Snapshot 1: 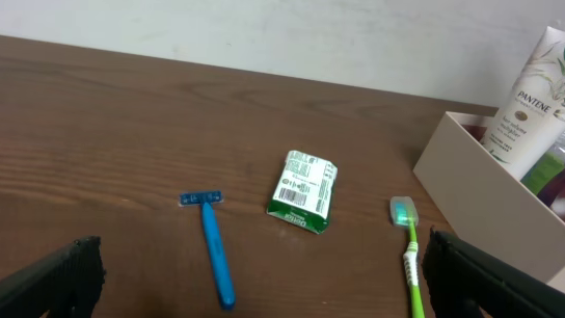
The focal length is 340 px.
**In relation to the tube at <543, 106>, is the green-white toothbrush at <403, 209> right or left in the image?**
left

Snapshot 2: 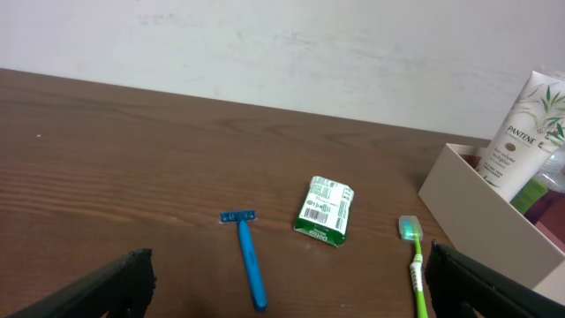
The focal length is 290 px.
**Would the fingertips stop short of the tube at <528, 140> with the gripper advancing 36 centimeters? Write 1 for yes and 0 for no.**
0

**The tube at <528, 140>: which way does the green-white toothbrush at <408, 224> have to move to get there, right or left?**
right

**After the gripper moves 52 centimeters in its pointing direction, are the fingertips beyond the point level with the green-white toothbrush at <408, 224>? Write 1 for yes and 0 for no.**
1

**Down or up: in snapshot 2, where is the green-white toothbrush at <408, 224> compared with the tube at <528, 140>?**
down

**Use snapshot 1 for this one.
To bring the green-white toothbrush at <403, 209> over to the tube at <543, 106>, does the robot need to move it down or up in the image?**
up

